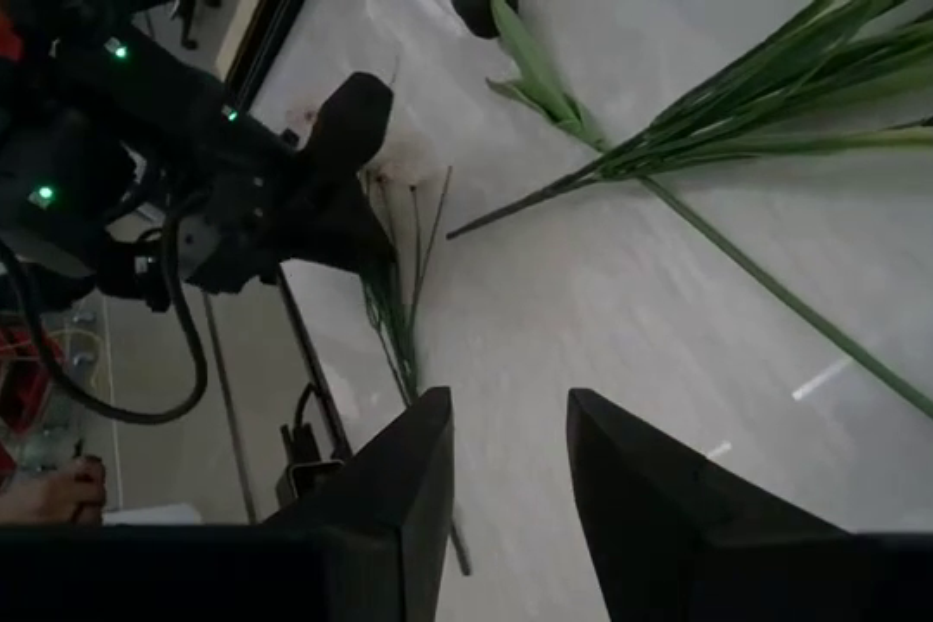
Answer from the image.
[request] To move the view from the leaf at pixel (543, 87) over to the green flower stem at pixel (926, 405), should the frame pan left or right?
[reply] right
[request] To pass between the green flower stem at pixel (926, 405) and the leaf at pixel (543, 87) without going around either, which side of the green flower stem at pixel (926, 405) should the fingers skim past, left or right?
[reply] left
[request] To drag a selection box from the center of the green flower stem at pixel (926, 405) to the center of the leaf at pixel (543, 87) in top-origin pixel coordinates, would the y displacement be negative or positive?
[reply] negative
